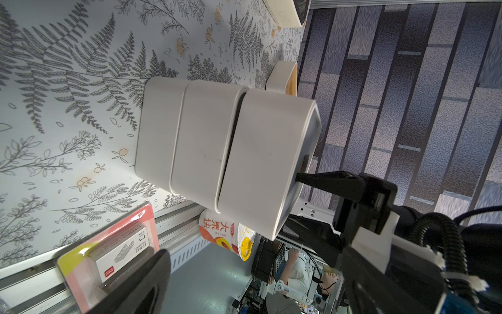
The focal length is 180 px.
To bring the tool in line with the top box @ x=266, y=151, nudge it right.
For the fingertips to be even with the top box @ x=266, y=151, the arm must advance 7.0 centimetres.
